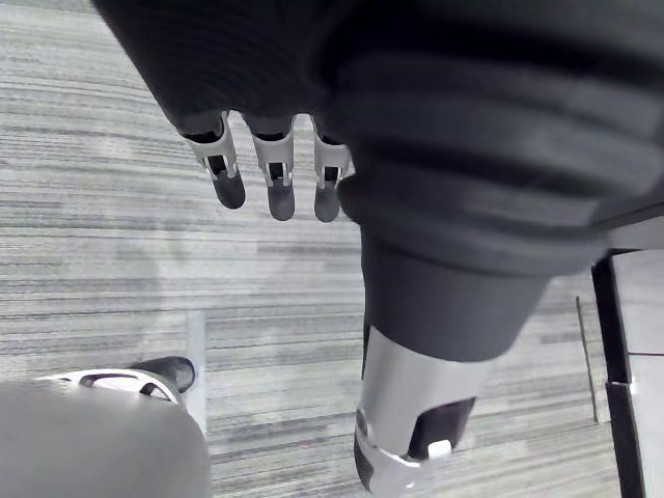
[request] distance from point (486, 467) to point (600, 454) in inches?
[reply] 15.3
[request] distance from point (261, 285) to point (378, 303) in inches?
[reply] 21.0
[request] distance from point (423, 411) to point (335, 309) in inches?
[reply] 21.4
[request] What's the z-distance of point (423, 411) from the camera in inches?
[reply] 2.7
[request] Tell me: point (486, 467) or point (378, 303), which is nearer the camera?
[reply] point (378, 303)
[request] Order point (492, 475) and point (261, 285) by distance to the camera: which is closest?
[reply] point (261, 285)
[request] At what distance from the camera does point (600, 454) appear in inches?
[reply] 32.0
